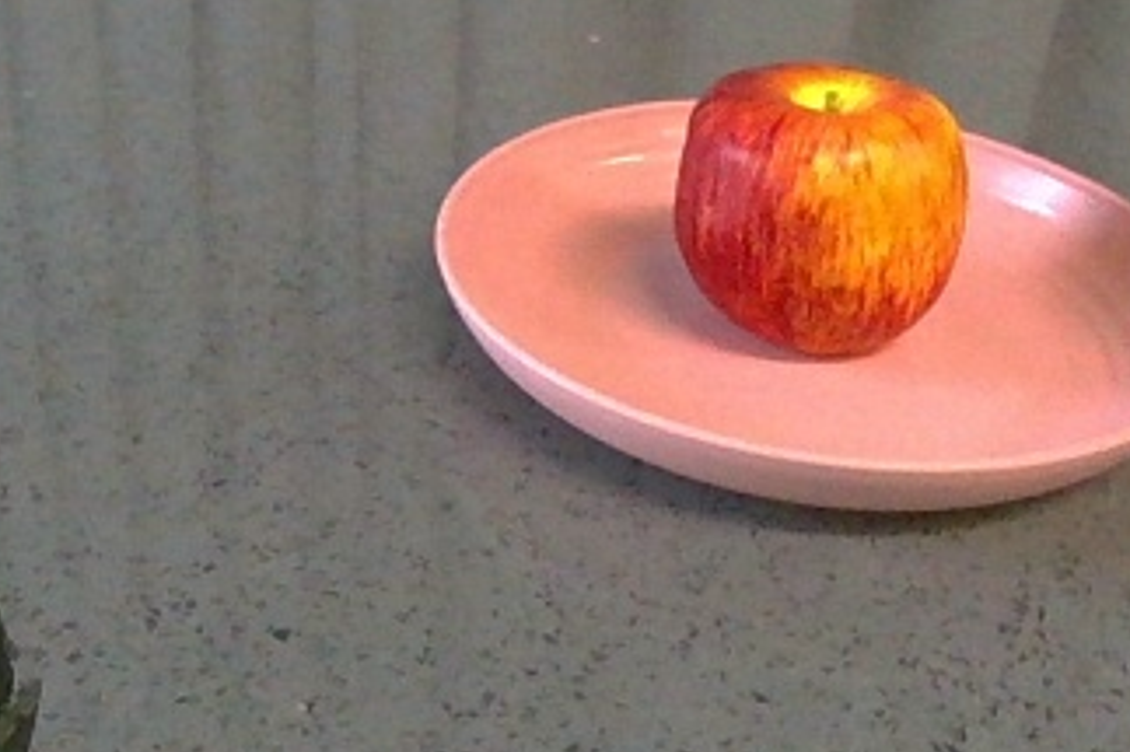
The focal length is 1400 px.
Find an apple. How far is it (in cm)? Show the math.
Position in the image: (823, 204)
Edge pixels: (676, 181), (961, 238)
Size in pixels = √((961 − 676)² + (238 − 181)²) = 291 px
Real size ≈ 6.8 cm
Depth = focal length × real size / size in pixels = 1400 × 6.8 / 291 = 32.7 cm
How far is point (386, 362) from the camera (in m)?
0.355
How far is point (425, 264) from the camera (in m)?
0.404
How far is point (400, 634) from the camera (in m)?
0.268
